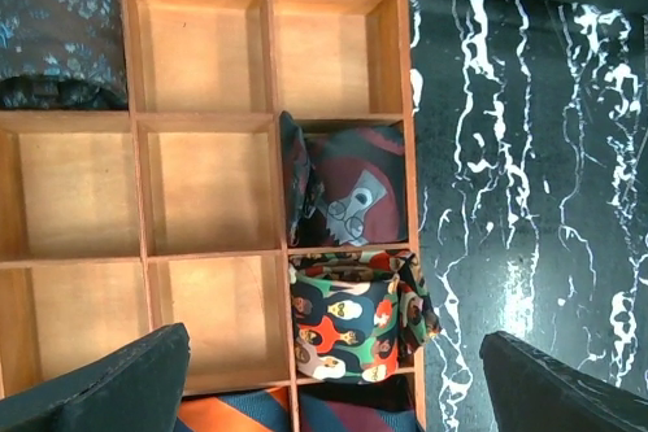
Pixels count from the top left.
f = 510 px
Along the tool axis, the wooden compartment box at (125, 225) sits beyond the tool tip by 0.160 m.
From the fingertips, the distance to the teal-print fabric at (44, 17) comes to 0.229 m.
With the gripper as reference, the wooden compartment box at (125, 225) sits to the left.
